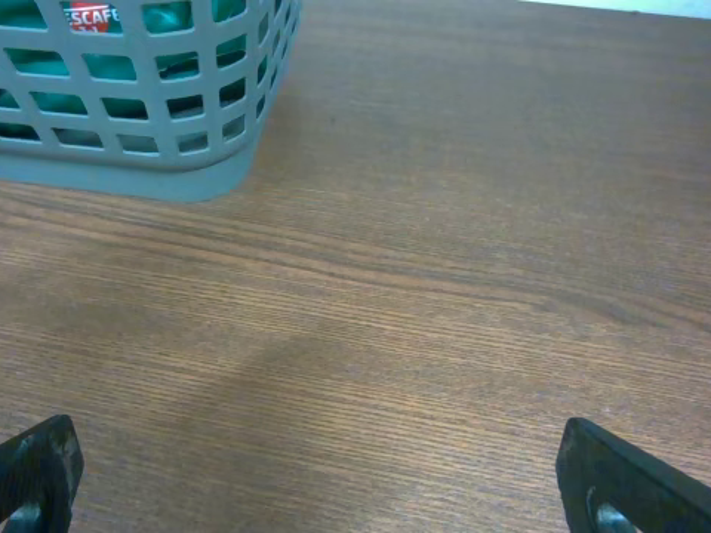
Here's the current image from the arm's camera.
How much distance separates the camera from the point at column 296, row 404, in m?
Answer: 0.222 meters
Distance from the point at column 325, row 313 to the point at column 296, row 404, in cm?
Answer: 5.3 centimeters
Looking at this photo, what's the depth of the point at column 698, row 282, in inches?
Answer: 11.5 inches
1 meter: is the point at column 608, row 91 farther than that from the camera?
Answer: nope
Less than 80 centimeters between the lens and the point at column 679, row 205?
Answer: yep
